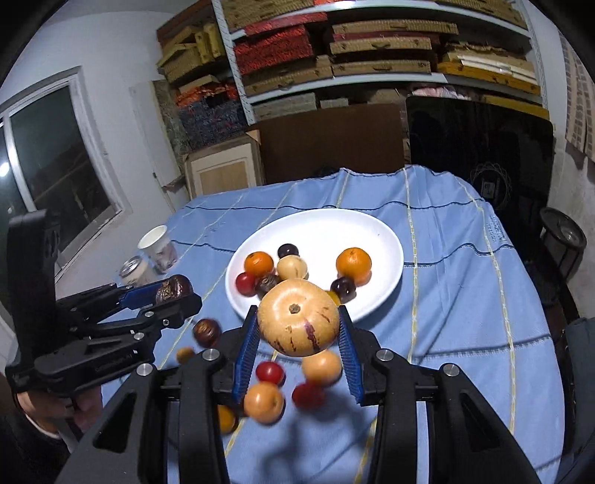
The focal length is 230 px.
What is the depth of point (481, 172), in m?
0.878
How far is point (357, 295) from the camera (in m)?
0.288
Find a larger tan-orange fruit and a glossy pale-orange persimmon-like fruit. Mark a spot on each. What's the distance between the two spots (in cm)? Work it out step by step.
Larger tan-orange fruit: at (298, 316), depth ≈ 10.2 cm
Glossy pale-orange persimmon-like fruit: at (354, 263), depth ≈ 28.5 cm
Difference in the image plane ≈ 7.2 cm
Depth difference = 28.5 - 10.2 = 18.3 cm
Total distance = sqrt(difference in the image plane^2 + depth difference^2) = sqrt(7.2^2 + 18.3^2) = 19.7 cm
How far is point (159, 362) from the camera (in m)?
0.270
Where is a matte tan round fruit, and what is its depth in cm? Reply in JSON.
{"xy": [263, 400], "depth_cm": 17.9}
